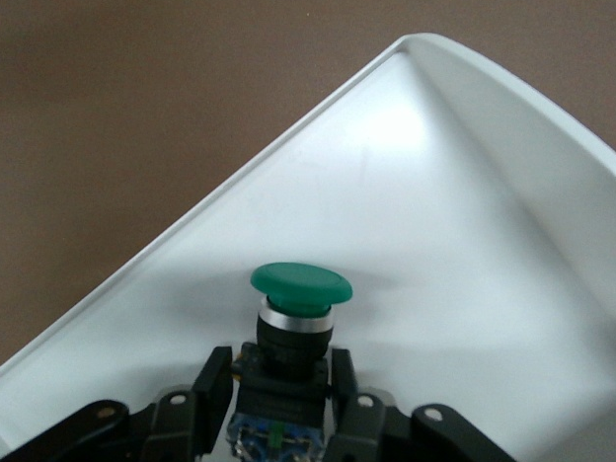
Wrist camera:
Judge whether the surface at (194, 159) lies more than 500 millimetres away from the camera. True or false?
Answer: False.
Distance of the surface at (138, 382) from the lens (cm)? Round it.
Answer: Along the camera's viewing axis, the surface at (138, 382) is 21 centimetres out.
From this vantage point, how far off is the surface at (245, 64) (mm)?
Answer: The surface at (245, 64) is at a depth of 234 millimetres.
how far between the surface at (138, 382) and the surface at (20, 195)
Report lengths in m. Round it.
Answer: distance from the surface at (138, 382) to the surface at (20, 195) is roughly 0.15 metres
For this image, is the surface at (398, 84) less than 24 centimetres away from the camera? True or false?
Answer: True.
